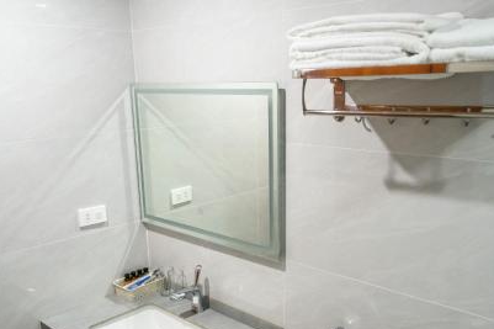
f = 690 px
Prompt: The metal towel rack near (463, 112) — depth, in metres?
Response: 1.401 metres

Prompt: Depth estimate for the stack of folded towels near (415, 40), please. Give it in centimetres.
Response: 131.2 centimetres

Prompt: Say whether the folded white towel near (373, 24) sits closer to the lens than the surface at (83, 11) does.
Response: yes

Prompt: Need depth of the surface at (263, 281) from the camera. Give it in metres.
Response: 2.001 metres

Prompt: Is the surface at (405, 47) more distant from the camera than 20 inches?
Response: yes

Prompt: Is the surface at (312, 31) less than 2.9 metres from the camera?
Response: yes

